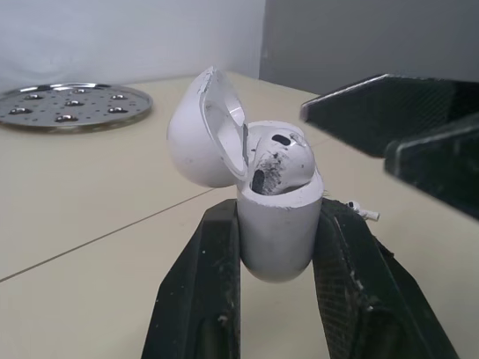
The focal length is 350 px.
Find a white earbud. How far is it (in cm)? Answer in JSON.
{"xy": [283, 160], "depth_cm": 7.4}
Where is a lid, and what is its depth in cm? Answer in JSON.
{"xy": [217, 111], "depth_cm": 7.6}
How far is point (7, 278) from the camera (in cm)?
17.9
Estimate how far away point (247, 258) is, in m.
0.08
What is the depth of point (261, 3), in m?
0.78
